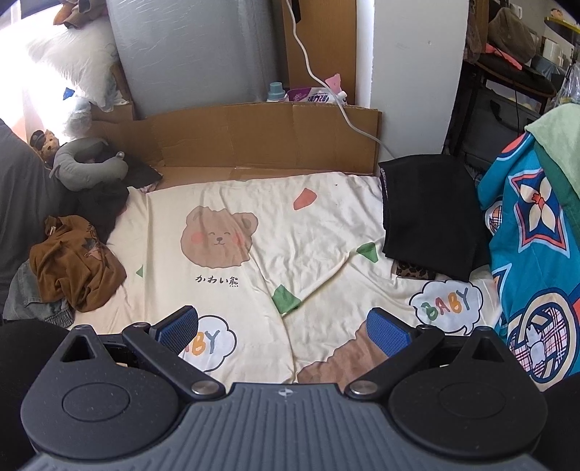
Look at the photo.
Of the pair the spot at x=509, y=203 and the spot at x=202, y=129, the one farther out is the spot at x=202, y=129.
Of the pair the spot at x=428, y=156 and the spot at x=463, y=256, the one farther out is the spot at x=428, y=156.
Of the pair the spot at x=112, y=154 and the spot at x=205, y=242, the one farther out is the spot at x=112, y=154.
The direct distance between the spot at x=112, y=154 and the spot at x=205, y=242 works out to 55.0 centimetres.
The spot at x=300, y=198 has a depth from the camera of 68.4 centimetres.
